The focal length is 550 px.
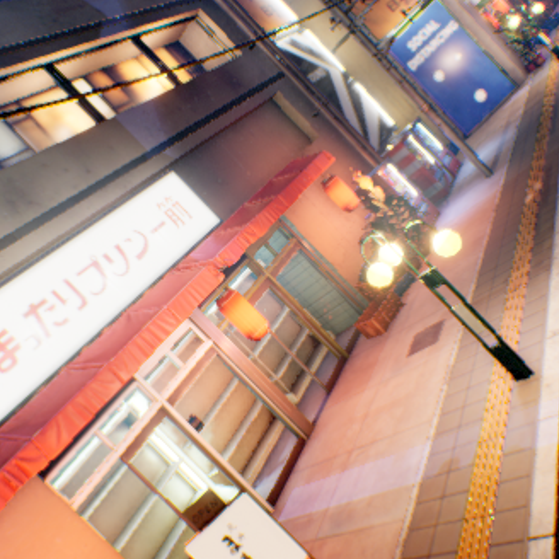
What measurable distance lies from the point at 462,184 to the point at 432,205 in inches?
55.1

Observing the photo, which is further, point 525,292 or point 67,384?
point 525,292

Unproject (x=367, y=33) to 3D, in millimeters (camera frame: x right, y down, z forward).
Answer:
(3127, -8965, 19882)

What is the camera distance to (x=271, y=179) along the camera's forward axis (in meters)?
12.2

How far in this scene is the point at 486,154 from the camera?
16.3 meters

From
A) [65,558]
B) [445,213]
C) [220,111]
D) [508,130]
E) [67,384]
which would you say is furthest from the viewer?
[508,130]

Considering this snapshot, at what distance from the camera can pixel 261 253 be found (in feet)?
42.8

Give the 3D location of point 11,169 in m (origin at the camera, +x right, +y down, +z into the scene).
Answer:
(-4.29, -1.76, 8.38)

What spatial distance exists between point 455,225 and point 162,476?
8529 millimetres

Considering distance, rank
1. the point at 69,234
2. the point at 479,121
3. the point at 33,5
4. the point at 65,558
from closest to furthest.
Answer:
1. the point at 65,558
2. the point at 69,234
3. the point at 33,5
4. the point at 479,121

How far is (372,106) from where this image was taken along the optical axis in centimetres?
1749

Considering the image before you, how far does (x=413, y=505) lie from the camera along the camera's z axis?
6136 millimetres

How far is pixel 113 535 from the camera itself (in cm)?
858

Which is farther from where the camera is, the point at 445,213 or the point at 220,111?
the point at 445,213

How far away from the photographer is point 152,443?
31.7 ft

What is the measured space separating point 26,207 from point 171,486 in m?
5.35

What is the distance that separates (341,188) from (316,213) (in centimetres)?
84

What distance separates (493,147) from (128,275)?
1201 centimetres

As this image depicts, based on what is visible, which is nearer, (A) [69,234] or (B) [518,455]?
(B) [518,455]

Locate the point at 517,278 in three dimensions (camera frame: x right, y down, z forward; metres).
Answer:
(3.58, -0.03, 8.56)

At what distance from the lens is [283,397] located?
9781 mm

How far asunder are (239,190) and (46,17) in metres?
5.21

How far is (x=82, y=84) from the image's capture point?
11.8m
